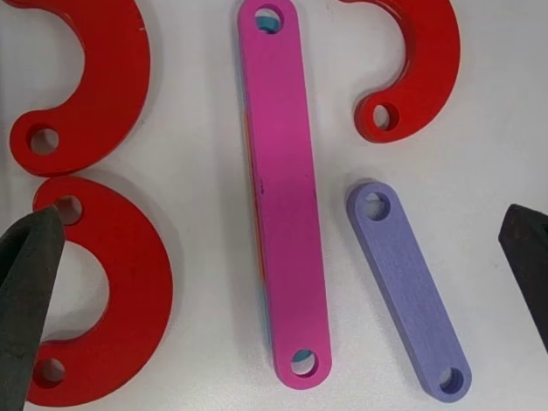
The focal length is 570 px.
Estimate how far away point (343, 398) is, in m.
0.21
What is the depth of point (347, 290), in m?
0.20
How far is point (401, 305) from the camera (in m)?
0.20
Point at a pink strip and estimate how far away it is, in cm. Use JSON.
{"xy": [288, 235], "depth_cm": 19.0}
